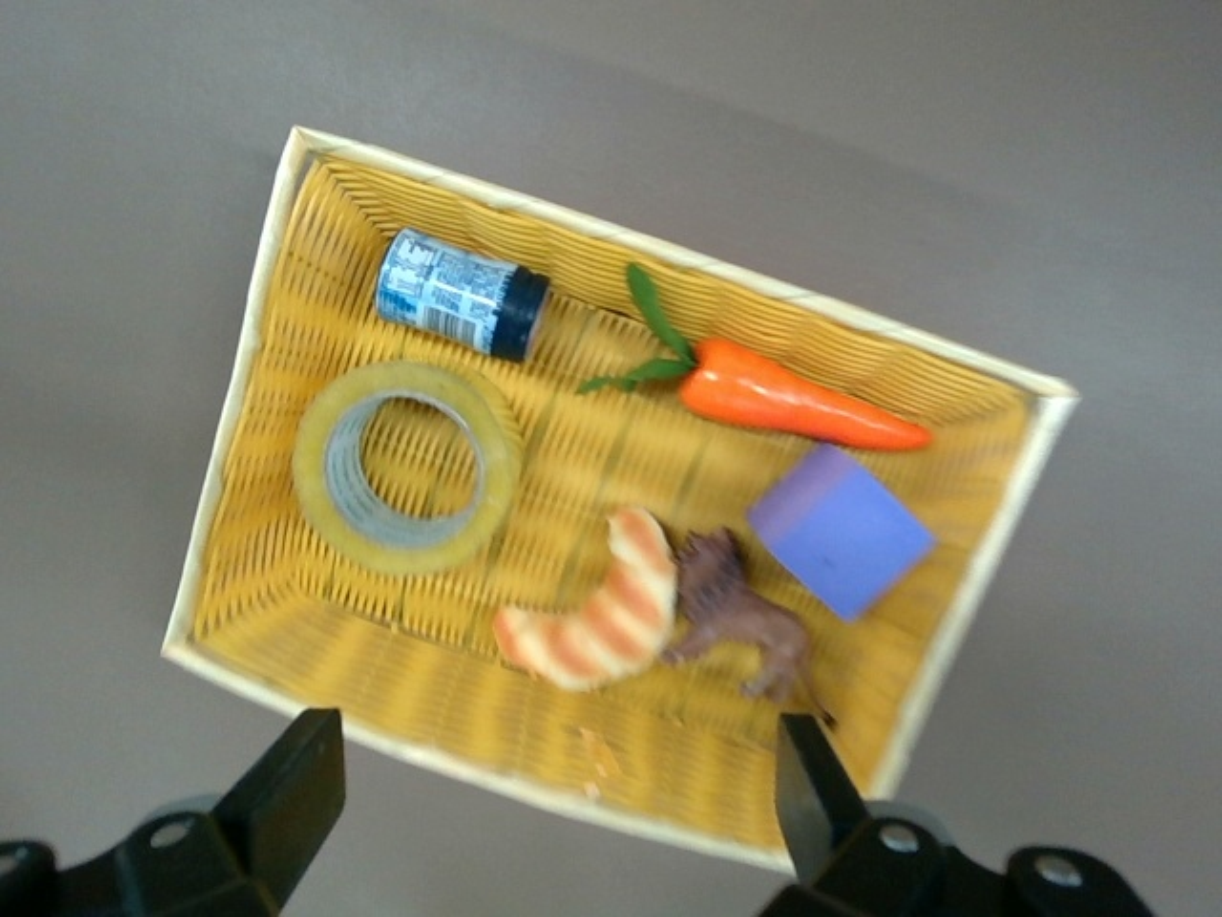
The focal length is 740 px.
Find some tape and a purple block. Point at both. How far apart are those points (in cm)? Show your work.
Tape: pixel (354, 520), depth: about 38.7 cm
Purple block: pixel (837, 530), depth: about 36.8 cm
Gap across the image: about 24.8 cm
Depth gap = 38.7 - 36.8 = 1.9 cm
Total distance = sqrt(gap across the image^2 + depth gap^2) = sqrt(24.8^2 + 1.9^2) = 24.9 cm
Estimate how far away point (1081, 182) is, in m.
0.401
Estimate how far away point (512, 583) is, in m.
0.438
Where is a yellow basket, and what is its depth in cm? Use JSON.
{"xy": [659, 755], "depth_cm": 42.9}
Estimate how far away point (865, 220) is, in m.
0.405
